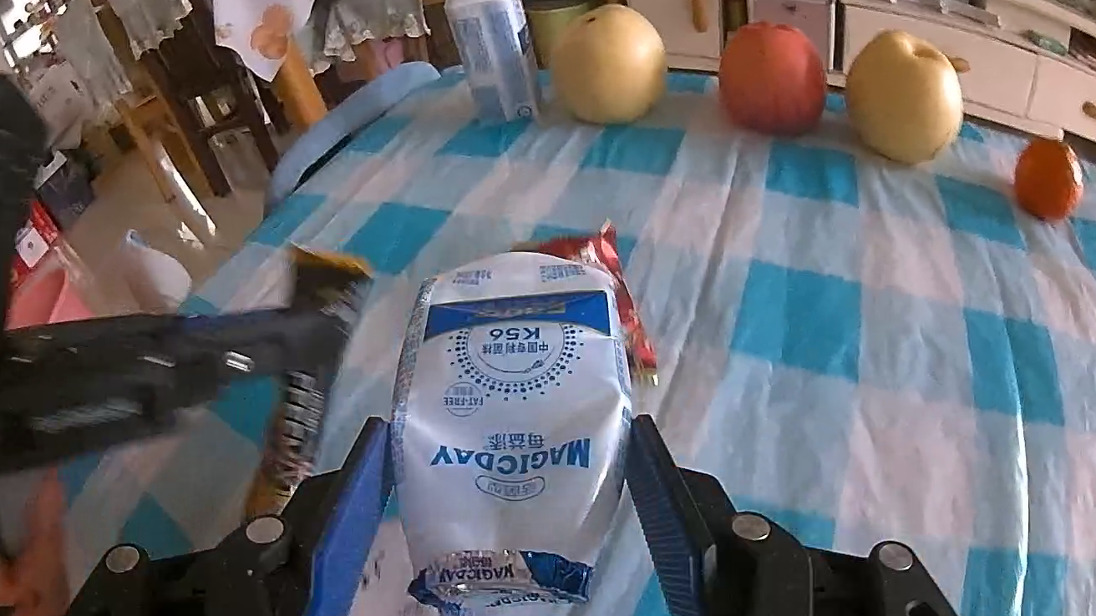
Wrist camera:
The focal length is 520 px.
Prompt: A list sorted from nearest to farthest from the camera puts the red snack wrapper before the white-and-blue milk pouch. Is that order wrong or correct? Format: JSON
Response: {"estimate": "wrong"}

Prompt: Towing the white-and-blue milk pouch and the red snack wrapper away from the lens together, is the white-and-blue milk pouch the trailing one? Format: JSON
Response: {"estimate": "yes"}

